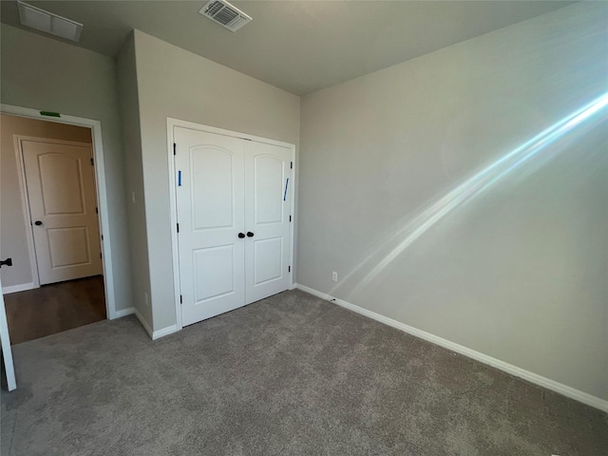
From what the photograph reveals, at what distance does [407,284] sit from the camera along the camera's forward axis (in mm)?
2586

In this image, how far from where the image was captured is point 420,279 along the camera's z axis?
8.19 ft

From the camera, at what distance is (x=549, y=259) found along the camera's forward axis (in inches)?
73.2

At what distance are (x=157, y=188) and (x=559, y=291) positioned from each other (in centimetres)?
337

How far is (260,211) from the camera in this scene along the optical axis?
312 cm

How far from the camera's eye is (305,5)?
1.70 m

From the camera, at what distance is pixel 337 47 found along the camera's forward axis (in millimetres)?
2197

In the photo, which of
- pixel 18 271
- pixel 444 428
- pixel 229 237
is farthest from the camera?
pixel 18 271

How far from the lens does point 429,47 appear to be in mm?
2166

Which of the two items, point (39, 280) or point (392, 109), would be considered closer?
point (392, 109)

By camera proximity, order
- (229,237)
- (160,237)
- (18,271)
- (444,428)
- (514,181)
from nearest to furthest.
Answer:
(444,428) → (514,181) → (160,237) → (229,237) → (18,271)

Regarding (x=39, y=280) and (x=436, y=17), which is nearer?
(x=436, y=17)

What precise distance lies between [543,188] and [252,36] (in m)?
2.58

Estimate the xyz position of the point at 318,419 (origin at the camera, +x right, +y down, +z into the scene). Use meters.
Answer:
(0.09, 1.22, 1.58)

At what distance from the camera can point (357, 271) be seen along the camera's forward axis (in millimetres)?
2984

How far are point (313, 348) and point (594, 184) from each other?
2429mm

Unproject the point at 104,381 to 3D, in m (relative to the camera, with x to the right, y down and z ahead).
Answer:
(-1.48, 1.14, 1.85)

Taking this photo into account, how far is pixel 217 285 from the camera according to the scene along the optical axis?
111 inches

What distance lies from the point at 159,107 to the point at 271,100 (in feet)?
4.31

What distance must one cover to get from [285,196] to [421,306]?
208 cm

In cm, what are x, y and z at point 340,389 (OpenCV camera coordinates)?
(27, 119, 184)

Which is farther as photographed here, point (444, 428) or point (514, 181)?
point (514, 181)

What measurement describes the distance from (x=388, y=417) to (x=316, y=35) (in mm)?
2877
